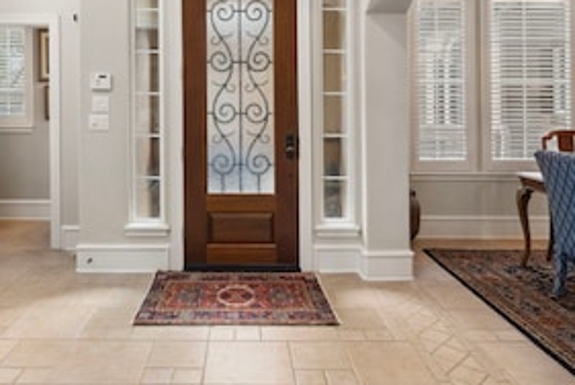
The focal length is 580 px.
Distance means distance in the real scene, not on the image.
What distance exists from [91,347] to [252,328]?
0.87m

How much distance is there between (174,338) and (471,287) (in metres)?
2.07

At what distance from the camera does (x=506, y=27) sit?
212 inches

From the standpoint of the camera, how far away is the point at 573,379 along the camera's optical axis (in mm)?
2940

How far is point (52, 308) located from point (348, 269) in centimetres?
210

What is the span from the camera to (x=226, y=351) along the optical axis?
3.12 metres

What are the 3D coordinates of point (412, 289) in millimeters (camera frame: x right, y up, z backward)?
(816, -620, -4160)

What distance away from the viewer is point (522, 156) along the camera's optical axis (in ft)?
18.2

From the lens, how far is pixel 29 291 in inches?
154

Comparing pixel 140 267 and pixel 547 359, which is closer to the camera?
pixel 547 359

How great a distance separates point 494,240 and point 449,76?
1.53m

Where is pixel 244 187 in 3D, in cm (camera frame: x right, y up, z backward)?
(-34, 6, -440)

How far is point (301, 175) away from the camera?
14.3 ft

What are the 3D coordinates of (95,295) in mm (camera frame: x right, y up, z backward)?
(-1275, -656, -3872)

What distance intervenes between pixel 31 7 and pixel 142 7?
126 centimetres

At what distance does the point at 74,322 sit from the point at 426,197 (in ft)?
11.1

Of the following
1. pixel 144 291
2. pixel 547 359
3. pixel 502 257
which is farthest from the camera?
pixel 502 257

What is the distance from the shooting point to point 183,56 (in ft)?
13.6

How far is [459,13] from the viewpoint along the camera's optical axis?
17.5 ft

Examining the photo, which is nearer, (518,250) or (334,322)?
(334,322)

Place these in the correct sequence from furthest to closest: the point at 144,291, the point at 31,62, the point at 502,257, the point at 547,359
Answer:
the point at 31,62 > the point at 502,257 > the point at 144,291 > the point at 547,359

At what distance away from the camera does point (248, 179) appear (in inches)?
173

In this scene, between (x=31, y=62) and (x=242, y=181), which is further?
(x=31, y=62)
